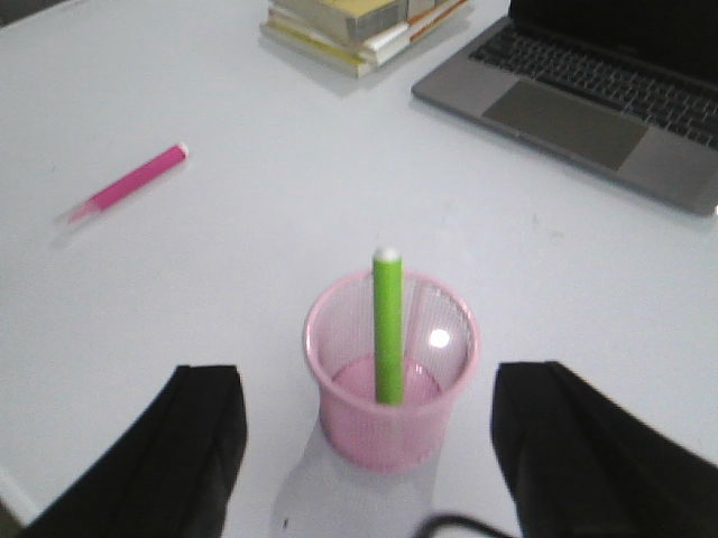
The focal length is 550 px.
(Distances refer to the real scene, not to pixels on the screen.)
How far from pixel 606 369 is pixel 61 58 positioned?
635 mm

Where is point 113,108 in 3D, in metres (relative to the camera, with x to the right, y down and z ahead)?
(-0.246, -0.151, 0.567)

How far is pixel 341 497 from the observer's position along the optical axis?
32.3 cm

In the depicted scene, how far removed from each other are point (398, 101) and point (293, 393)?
0.339 meters

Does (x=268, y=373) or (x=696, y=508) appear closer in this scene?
(x=696, y=508)

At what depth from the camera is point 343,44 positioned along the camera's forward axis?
0.594 m

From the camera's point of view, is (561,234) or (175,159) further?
(175,159)

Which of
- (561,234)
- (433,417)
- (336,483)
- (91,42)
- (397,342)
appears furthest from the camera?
(91,42)

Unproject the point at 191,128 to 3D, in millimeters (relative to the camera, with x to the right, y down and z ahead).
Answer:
(-162, -126, 546)

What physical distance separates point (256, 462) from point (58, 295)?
20.4cm

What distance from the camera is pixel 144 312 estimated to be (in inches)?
16.02

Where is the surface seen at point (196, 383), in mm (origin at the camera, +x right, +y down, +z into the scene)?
(-29, 23, 102)

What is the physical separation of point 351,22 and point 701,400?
44.8 cm

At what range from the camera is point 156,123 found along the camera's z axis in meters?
0.550

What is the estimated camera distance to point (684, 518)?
0.213 ft

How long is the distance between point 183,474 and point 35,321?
1.258 feet

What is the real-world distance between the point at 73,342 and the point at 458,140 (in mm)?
371

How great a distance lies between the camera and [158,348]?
38.8cm

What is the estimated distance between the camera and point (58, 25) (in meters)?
0.677

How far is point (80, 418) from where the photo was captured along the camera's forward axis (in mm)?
355

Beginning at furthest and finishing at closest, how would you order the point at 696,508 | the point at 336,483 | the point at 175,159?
the point at 175,159
the point at 336,483
the point at 696,508

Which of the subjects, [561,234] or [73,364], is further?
[561,234]

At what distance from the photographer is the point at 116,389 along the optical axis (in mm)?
368
